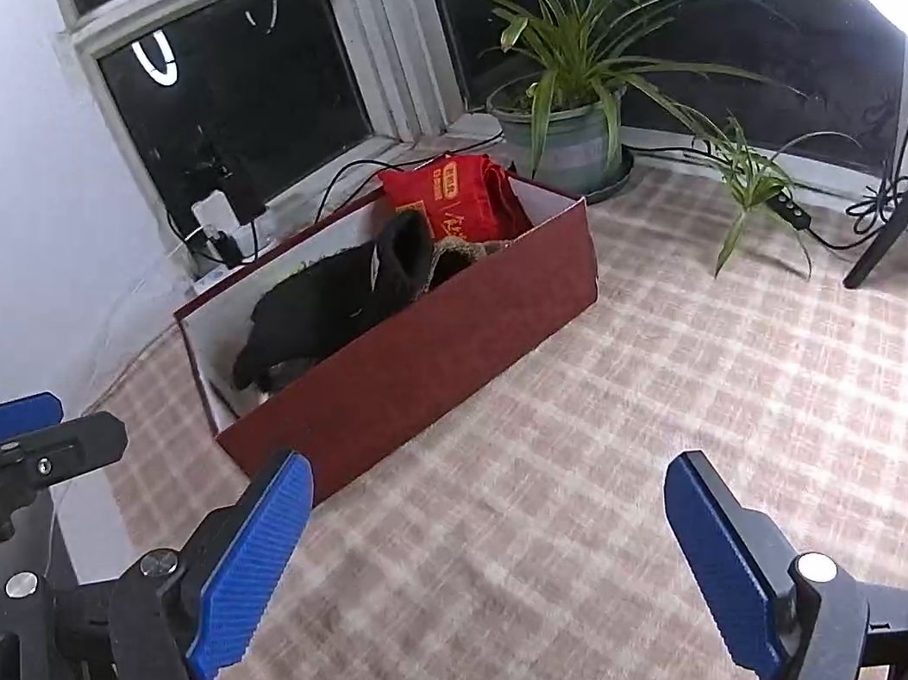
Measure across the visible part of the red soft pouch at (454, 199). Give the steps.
Actual size ≈ 10.8 cm
Endpoints: (394, 206), (515, 194)
Apparent size = sqrt((515 - 394)^2 + (206 - 194)^2) = 122 px
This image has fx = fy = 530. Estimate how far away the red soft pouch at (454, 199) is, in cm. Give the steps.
Distance = focal length * actual size / apparent size = 530 * 10.8 / 122 = 46.9 cm
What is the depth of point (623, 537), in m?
0.29
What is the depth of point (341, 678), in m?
0.25
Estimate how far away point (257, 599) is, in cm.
8.1
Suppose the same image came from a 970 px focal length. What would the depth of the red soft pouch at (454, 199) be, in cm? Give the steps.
Distance = focal length * actual size / apparent size = 970 * 10.8 / 122 = 85.9 cm
